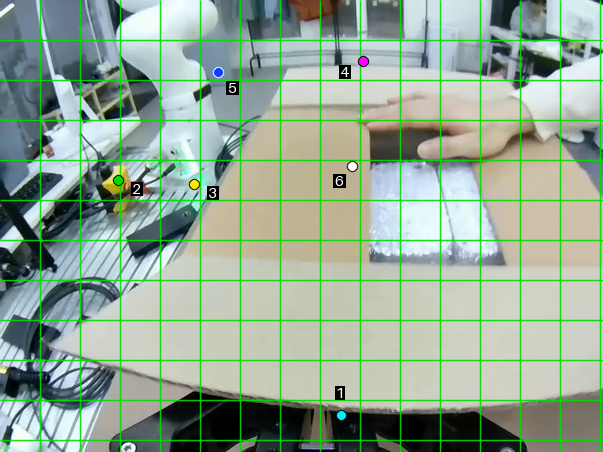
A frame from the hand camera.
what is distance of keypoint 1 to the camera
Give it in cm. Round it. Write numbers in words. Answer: nine centimetres
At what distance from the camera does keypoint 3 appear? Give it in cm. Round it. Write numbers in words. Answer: seventy-three centimetres
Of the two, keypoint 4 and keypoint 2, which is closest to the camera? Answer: keypoint 2
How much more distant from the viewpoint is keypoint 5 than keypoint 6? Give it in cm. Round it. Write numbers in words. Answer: three hundred twenty-two centimetres
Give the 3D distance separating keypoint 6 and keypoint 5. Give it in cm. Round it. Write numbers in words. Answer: three hundred seventy-nine centimetres
